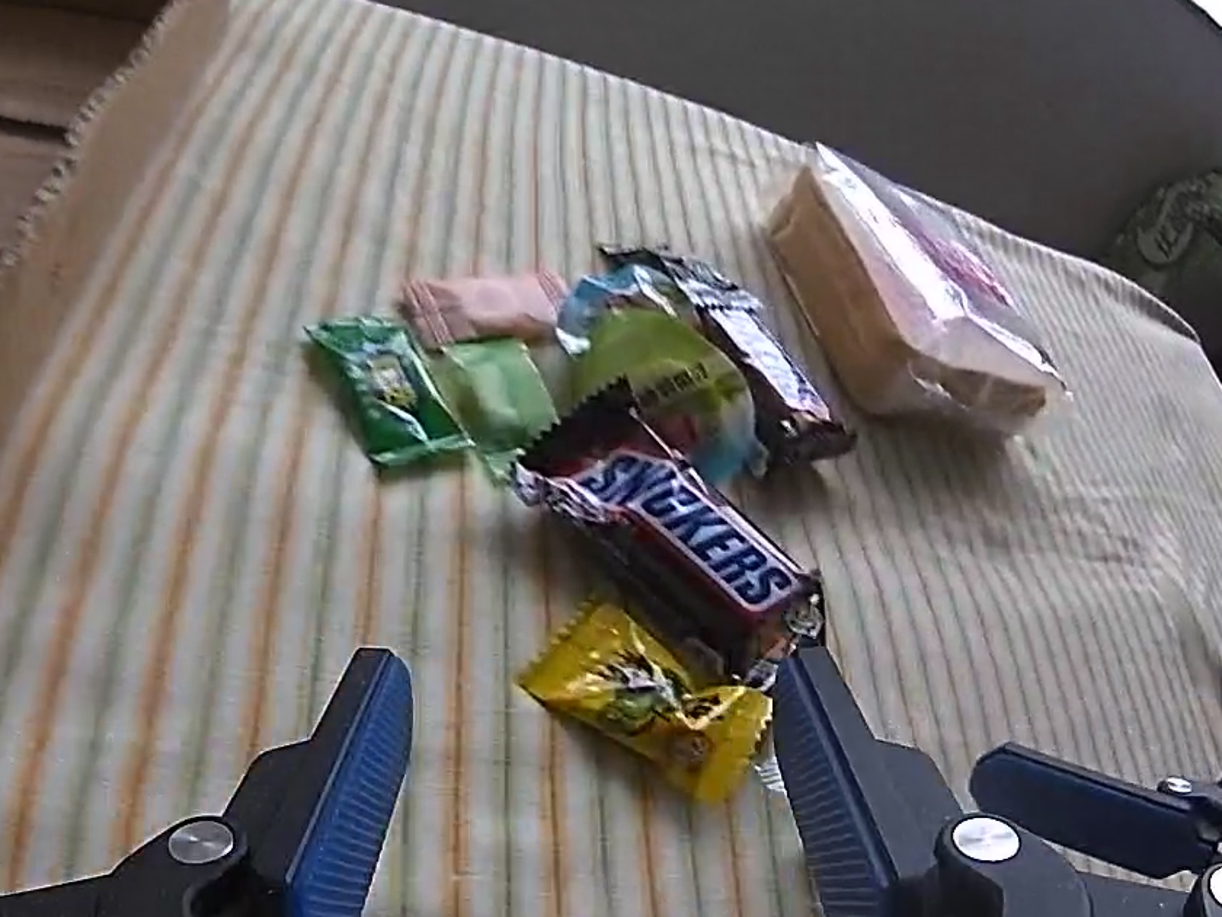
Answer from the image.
(1) If a robot cleared objects in order of distance from the camera, farthest first, would the bagged sandwich @ (917, 302) be cleared before the yellow candy packet @ (648, 702)?
Solution: Yes.
(2) Suppose the yellow candy packet @ (648, 702) and the bagged sandwich @ (917, 302) trade spots. Would the yellow candy packet @ (648, 702) then be the one farther right in the image?
Solution: Yes.
(3) Suppose a leash fixed at the camera lets a toy go as far as the yellow candy packet @ (648, 702) at most. Could the toy get to the bagged sandwich @ (917, 302)?
Solution: No.
(4) With image rows numbered from the top starting at zero, is the row number of the bagged sandwich @ (917, 302) larger than that of the yellow candy packet @ (648, 702)?
Solution: No.
(5) Putting the yellow candy packet @ (648, 702) into the spot the bagged sandwich @ (917, 302) currently occupies means moving it which way in the image, right or left?
Solution: Right.
